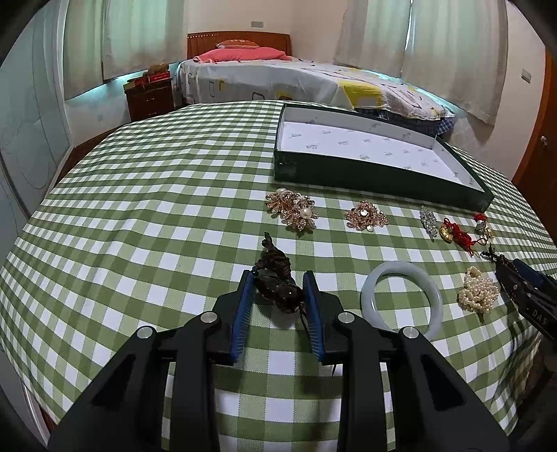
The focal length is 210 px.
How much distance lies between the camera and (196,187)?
208mm

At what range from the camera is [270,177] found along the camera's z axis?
0.744 ft

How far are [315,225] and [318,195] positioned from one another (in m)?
0.042

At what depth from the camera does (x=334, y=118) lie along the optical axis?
35.0cm

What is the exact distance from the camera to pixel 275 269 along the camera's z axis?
128mm

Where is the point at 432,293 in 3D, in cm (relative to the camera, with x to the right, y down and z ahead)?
(11.9, 5.4, 13.0)

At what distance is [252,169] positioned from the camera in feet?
0.775

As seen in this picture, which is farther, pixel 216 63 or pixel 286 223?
pixel 216 63

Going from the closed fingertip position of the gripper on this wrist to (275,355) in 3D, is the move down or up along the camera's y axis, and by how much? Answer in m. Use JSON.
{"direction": "down", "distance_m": 0.039}

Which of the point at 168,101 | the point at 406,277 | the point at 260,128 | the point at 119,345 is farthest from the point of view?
the point at 168,101

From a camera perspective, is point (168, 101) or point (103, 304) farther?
point (168, 101)

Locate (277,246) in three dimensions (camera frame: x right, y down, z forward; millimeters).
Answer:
(-1, 17, 161)

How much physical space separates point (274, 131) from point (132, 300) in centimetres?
30.6

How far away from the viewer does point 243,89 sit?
849mm

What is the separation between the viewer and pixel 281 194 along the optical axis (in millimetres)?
185

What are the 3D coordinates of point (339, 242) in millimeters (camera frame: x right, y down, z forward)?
(48, 15, 167)

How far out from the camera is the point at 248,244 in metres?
0.161

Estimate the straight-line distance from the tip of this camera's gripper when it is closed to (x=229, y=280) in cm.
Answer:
3.4

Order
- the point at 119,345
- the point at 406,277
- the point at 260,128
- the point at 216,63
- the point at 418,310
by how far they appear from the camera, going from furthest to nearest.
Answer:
1. the point at 216,63
2. the point at 260,128
3. the point at 406,277
4. the point at 418,310
5. the point at 119,345

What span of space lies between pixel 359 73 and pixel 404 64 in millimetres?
618

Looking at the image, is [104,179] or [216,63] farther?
[216,63]

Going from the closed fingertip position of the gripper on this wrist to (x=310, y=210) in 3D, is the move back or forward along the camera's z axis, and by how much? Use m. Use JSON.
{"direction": "forward", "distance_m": 0.039}

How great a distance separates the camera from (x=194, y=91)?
1.373 meters

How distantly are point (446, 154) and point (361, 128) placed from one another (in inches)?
7.31

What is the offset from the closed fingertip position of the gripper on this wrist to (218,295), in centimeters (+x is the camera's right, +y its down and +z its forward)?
(-3.9, 1.1, -0.1)

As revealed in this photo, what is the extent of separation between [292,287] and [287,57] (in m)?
2.439

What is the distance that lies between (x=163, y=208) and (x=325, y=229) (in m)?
0.150
